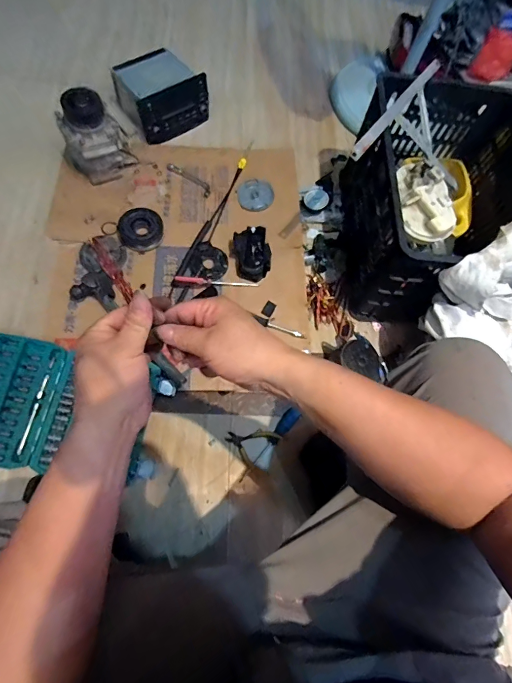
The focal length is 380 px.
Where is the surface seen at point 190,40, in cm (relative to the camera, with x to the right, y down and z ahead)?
(-21.9, -100.2, 125.3)

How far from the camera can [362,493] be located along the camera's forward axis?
16.39 inches

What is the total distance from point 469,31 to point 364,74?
31.4 centimetres

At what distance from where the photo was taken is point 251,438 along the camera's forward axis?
78.8cm

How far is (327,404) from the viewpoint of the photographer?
329 millimetres

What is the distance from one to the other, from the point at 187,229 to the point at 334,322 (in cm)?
44.0

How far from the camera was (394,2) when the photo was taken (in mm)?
1451

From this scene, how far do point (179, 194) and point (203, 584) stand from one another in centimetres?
90.1

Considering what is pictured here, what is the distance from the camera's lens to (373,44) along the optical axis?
1.334 m

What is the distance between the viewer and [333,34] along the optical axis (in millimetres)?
1366

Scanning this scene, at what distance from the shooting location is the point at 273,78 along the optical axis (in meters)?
1.241

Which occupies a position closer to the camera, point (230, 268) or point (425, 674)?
point (425, 674)

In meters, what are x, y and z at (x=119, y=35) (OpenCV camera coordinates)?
(-0.470, -1.051, 1.292)

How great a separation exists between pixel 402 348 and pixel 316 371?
59.9 centimetres

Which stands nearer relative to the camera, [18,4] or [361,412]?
[361,412]

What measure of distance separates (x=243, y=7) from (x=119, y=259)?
1135mm

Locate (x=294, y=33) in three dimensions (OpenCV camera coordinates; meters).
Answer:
(0.135, -1.086, 1.326)

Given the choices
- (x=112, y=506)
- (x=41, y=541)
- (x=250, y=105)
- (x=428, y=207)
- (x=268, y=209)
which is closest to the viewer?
(x=41, y=541)

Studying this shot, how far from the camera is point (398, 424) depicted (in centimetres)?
32.2

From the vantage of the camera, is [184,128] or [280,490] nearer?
[280,490]

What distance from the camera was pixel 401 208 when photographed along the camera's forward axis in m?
0.744

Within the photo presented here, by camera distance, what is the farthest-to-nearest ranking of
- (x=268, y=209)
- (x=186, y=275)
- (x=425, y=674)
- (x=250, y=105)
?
(x=250, y=105) → (x=268, y=209) → (x=186, y=275) → (x=425, y=674)

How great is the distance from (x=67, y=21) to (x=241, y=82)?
2.064ft
